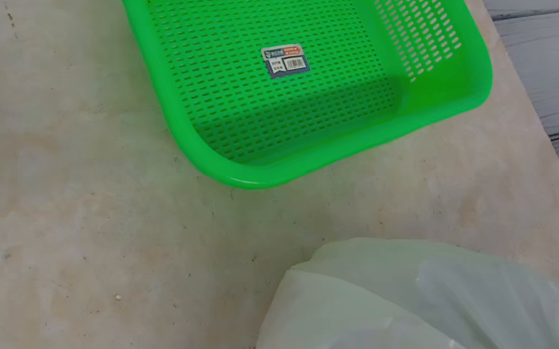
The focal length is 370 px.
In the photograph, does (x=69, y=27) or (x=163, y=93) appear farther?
(x=69, y=27)

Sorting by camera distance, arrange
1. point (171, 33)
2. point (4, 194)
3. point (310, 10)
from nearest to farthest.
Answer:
point (4, 194), point (171, 33), point (310, 10)

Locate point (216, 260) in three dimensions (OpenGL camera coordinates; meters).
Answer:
(-0.057, -0.070, -0.318)

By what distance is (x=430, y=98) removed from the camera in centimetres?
44.6

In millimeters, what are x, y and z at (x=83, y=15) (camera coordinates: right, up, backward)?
(-182, 137, -325)

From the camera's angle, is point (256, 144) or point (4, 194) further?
point (256, 144)

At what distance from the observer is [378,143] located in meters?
0.316

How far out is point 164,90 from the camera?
0.744 ft

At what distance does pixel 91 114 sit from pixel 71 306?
14.6 cm

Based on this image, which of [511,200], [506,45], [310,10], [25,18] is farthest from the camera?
[506,45]

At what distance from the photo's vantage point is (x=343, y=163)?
41.7 cm

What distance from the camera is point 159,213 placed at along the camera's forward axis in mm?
307

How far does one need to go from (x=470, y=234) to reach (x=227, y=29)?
0.368 m

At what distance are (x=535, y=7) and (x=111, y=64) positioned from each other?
67.1cm

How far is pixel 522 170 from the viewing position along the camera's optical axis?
0.566m

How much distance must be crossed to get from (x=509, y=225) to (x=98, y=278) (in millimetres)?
502

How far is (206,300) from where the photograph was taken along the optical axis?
0.305 meters

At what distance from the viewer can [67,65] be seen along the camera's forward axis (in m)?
0.305

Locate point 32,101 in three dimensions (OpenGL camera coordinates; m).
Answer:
(-0.203, 0.056, -0.284)

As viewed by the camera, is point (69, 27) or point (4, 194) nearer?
point (4, 194)

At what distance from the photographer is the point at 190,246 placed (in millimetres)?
311

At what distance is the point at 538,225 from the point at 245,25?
1.543 feet
